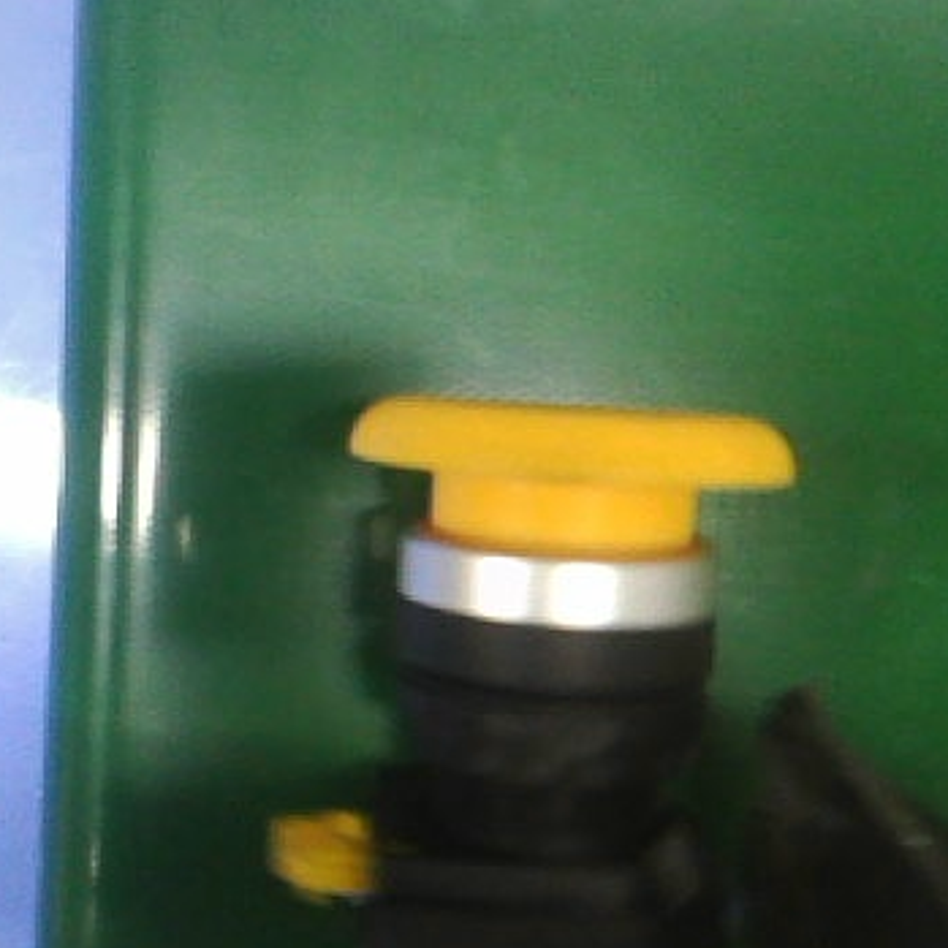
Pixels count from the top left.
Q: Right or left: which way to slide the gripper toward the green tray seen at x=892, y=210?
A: Looks like right.
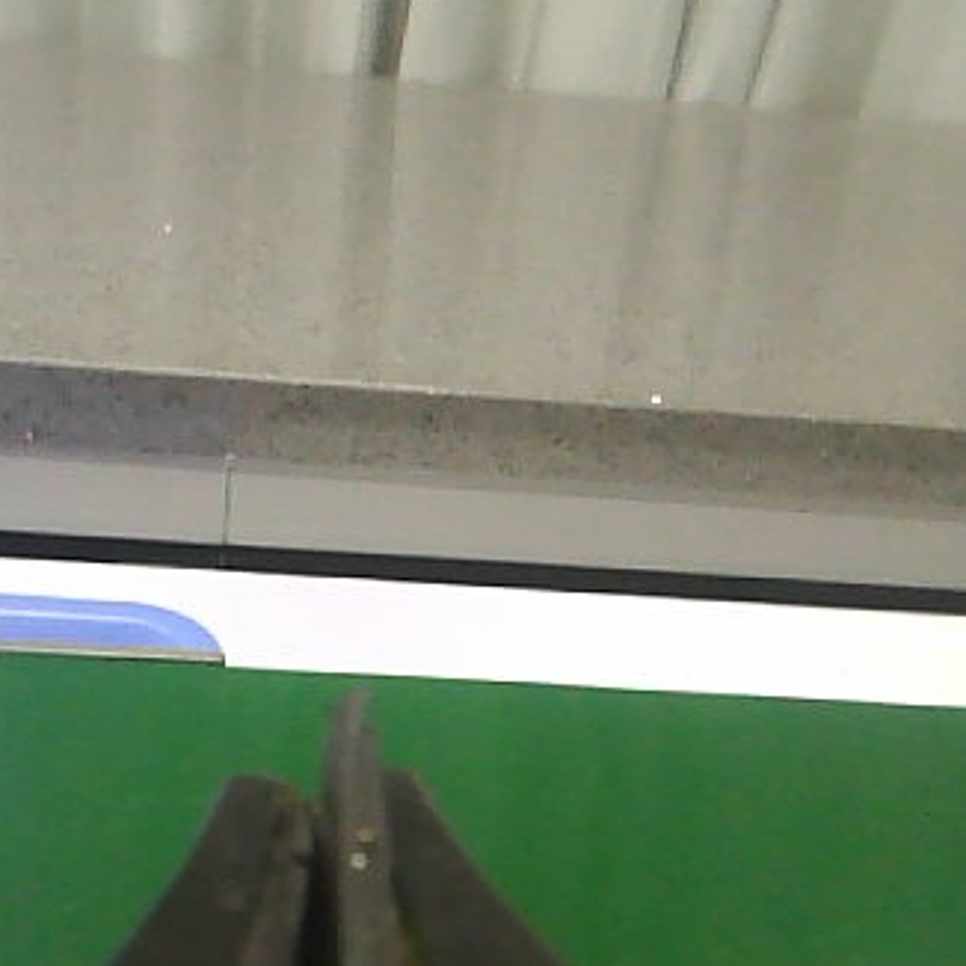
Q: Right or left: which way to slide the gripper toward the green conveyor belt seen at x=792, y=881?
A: Looks like right.
